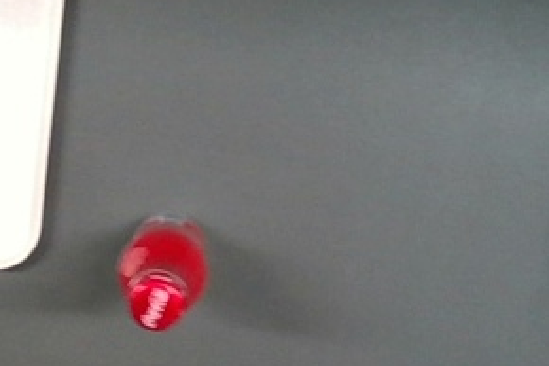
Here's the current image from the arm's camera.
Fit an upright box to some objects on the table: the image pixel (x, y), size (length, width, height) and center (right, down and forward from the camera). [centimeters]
- red bottle: [163, 270]; [4.7, 4.1, 18.5]; [-6.6, 4.3, 44.0] cm

